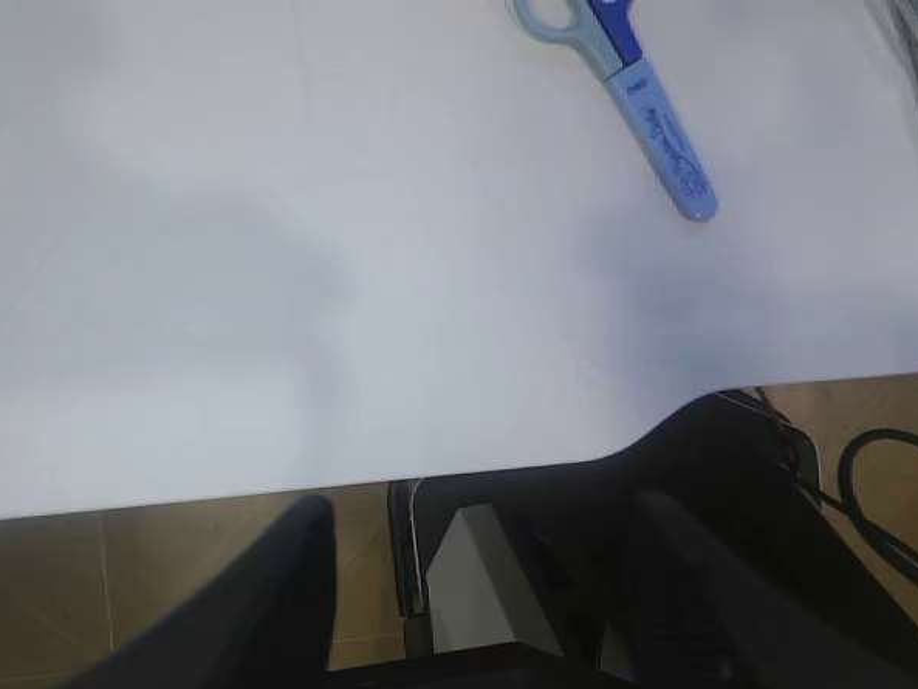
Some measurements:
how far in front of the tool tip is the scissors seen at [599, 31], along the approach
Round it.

22 cm

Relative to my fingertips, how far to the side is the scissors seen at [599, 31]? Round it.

Right by 5 cm

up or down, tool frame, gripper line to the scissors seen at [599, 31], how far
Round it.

Up by 8 cm

